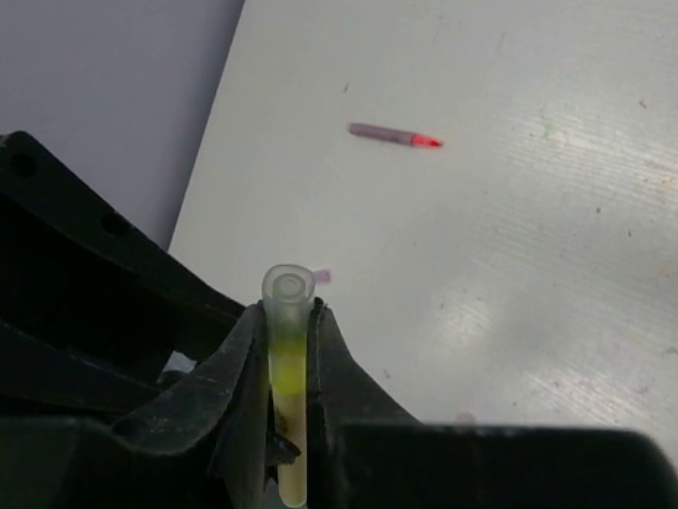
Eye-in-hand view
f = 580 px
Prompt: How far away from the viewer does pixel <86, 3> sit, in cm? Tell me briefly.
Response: About 60.4cm.

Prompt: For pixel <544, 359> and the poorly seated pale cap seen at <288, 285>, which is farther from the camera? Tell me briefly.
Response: Farther: pixel <544, 359>

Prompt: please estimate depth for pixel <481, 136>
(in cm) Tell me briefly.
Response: About 47.3cm from the camera.

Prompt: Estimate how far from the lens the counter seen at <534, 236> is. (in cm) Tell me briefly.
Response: 43.8cm from the camera.

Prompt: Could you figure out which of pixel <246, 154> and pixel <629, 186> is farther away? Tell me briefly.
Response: Pixel <246, 154> is deeper.

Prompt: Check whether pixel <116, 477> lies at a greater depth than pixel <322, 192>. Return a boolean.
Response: false

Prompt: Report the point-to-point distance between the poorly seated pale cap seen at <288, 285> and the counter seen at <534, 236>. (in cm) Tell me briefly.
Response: About 34.2cm apart.

